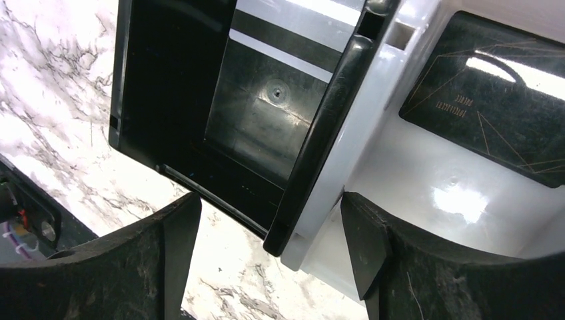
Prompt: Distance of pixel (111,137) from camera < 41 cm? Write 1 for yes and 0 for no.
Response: 1

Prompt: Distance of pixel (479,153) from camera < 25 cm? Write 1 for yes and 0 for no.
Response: 1

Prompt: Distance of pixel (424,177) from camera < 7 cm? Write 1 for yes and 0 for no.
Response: 0

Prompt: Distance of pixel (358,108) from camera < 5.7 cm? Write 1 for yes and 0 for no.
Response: 0

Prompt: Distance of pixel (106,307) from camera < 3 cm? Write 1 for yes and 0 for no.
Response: 0

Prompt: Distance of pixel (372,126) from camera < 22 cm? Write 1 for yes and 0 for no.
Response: 1

